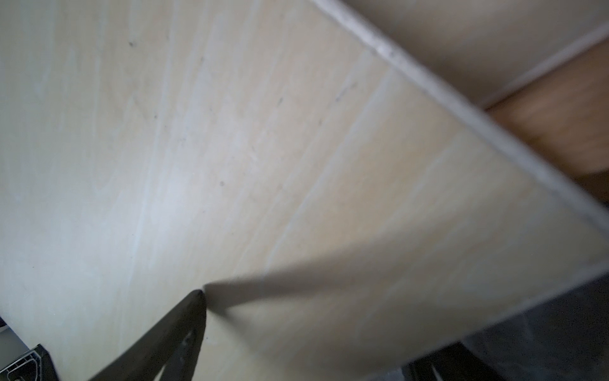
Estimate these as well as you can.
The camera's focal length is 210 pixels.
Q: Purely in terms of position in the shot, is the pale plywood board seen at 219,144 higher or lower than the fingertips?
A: higher
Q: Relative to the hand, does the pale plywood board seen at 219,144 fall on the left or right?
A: left
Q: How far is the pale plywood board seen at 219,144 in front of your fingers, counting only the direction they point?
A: 8 mm
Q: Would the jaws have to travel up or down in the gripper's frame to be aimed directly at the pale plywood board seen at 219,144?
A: up
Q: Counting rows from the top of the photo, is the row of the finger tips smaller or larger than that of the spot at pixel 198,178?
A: larger
